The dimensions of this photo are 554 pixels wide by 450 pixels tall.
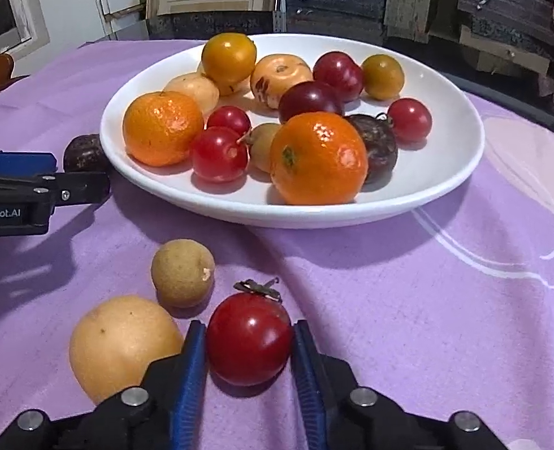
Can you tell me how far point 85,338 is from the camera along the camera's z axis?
0.334ft

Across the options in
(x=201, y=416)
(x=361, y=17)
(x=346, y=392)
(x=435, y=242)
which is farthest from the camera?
(x=361, y=17)

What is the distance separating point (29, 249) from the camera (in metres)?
0.170

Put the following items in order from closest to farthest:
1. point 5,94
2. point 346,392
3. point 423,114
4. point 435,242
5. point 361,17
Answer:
1. point 346,392
2. point 435,242
3. point 423,114
4. point 5,94
5. point 361,17

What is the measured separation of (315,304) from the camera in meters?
0.143

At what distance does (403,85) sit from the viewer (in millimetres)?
253

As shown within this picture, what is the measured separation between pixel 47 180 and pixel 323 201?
138 millimetres

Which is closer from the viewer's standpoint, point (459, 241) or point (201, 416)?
point (201, 416)

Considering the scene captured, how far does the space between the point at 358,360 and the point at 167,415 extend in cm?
7.9

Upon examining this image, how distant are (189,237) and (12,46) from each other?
4.926 feet

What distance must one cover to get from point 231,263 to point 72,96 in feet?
0.982

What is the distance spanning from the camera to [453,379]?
0.119m

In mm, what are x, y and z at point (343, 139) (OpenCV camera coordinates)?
(29, -37, 146)

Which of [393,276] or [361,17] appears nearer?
[393,276]

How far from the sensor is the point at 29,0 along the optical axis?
2.987ft

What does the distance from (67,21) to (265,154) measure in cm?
149.2

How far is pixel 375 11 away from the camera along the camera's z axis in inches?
42.87

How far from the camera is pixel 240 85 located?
240 millimetres

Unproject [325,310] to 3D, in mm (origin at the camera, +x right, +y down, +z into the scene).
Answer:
(20, 35, 141)

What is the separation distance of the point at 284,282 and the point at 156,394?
8.7cm

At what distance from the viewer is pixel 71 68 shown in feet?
1.395

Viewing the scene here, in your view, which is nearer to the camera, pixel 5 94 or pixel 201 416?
pixel 201 416

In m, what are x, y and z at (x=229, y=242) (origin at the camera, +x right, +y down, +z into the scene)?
(-0.024, 0.009, 0.173)
